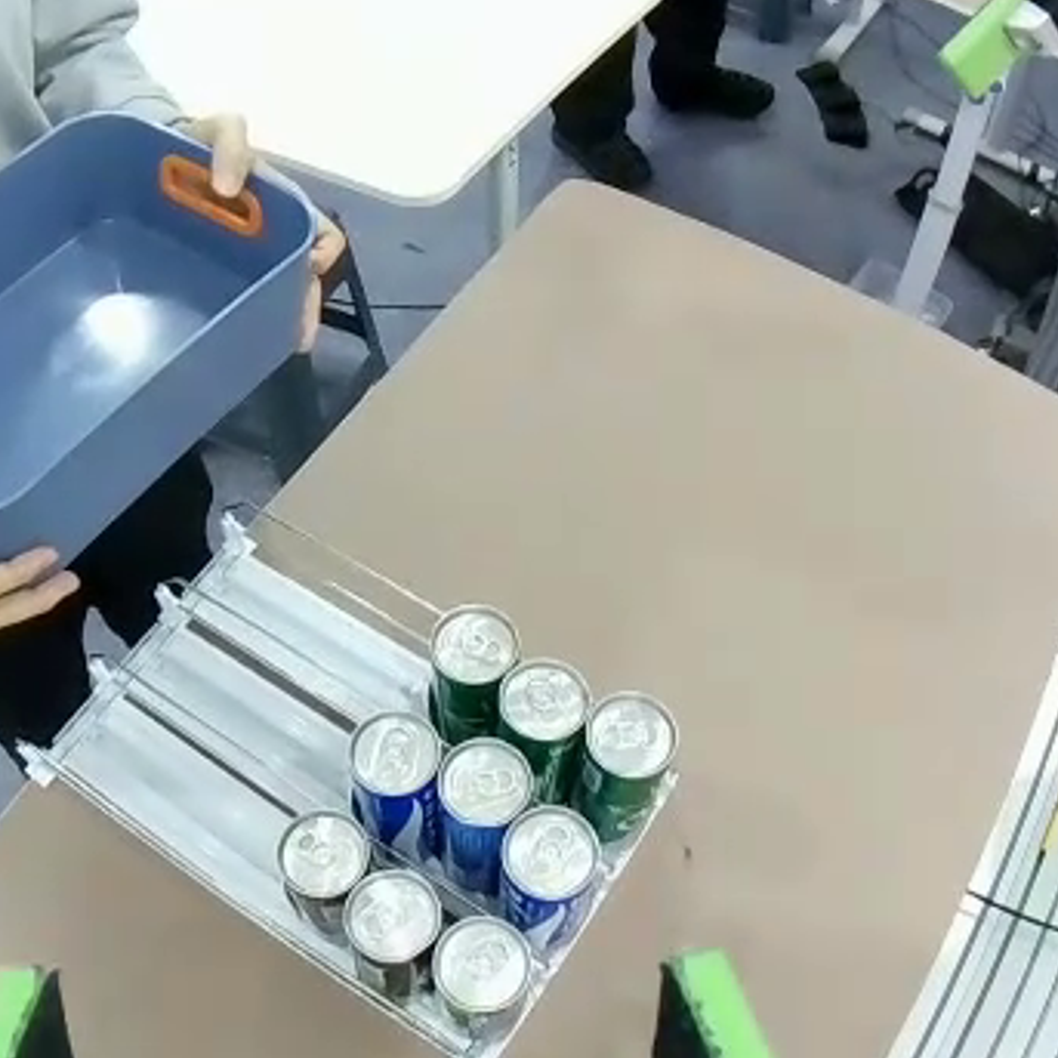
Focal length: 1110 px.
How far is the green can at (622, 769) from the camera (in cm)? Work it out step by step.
Real span ≈ 4.6 cm
Edges: (583, 762), (665, 777)
Span in pixels = √((665 - 583)² + (777 - 762)²) = 83 px
Depth = focal length × real span / span in pixels = 1110 × 4.6 / 83 = 61.5 cm
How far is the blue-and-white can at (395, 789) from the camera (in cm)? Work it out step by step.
Real span ≈ 4.5 cm
Edges: (353, 789), (436, 789)
Span in pixels = 436 - 353 = 83 px
Depth = focal length × real span / span in pixels = 1110 × 4.5 / 83 = 60.2 cm
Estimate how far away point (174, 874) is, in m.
0.728
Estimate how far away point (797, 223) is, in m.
2.297
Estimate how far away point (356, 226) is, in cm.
234.4
